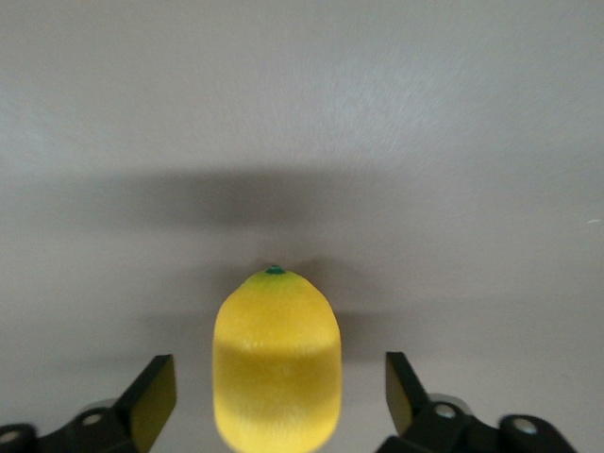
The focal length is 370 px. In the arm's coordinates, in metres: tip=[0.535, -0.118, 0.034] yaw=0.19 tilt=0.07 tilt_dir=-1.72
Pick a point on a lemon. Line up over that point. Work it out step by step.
Lemon: at (276, 348)
Spot straight below the gripper: (280, 360)
Gap right in the picture ≈ 0.000 m
Gap up in the picture ≈ 0.013 m
Picture right, in the arm's axes = (cos(yaw), sin(yaw)) = (cos(0.19), sin(0.19)) = (0.982, 0.189)
Picture up, in the arm's axes = (-sin(yaw), cos(yaw)) = (-0.189, 0.982)
Move = gap right × picture right + gap up × picture up = 0.000 × (0.982, 0.189) + 0.013 × (-0.189, 0.982) = (-0.002, 0.013) m
Goal = tip + move = (0.535, -0.118) + (-0.002, 0.013) = (0.533, -0.105) m
Distance to move = √((-0.002)² + 0.013²) = 0.013 m
Lined up before the move (within 0.02 m)? 0.013 < 0.02, so yes
